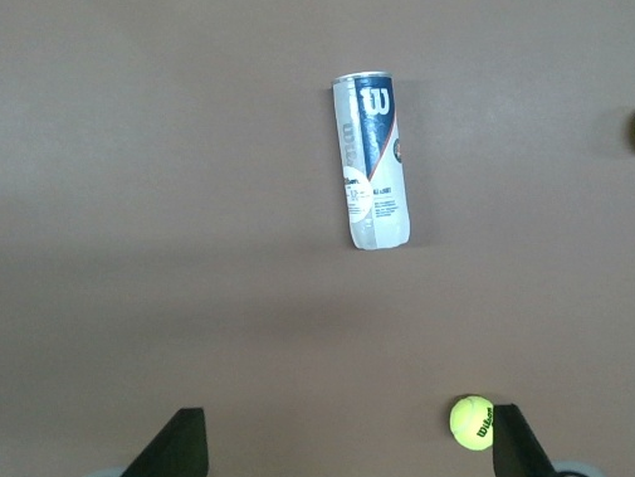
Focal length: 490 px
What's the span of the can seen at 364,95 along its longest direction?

20.6 cm

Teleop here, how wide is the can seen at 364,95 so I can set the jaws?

7.0 cm

